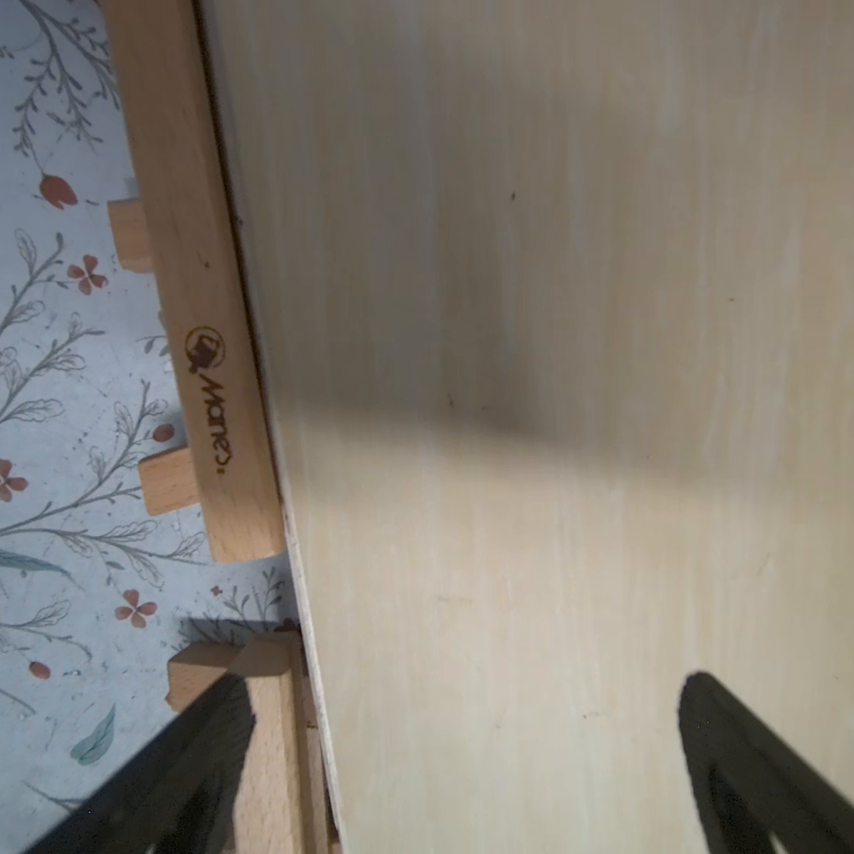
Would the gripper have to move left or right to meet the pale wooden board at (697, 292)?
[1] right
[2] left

1

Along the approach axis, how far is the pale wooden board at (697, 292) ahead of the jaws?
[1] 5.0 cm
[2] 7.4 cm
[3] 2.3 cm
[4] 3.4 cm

2

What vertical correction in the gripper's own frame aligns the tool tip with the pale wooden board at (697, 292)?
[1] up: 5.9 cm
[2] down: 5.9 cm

1

